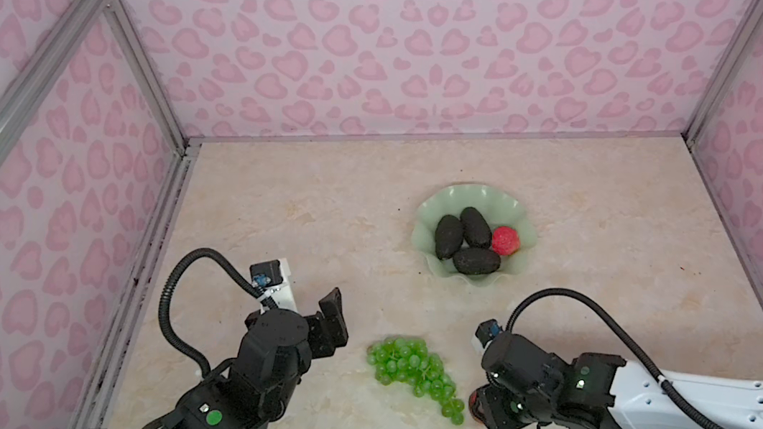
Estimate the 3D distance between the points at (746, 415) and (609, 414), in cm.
13.3
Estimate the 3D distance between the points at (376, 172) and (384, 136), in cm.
10.8
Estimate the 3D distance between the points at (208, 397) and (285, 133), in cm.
78.8
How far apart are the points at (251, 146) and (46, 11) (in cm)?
47.6
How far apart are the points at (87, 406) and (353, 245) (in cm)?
52.5
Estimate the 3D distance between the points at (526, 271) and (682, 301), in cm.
28.0
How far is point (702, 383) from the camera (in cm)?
52.7
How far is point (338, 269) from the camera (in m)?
1.021
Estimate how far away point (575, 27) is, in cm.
106.2
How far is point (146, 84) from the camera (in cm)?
111.9
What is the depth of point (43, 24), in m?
0.839
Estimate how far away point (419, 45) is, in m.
1.087
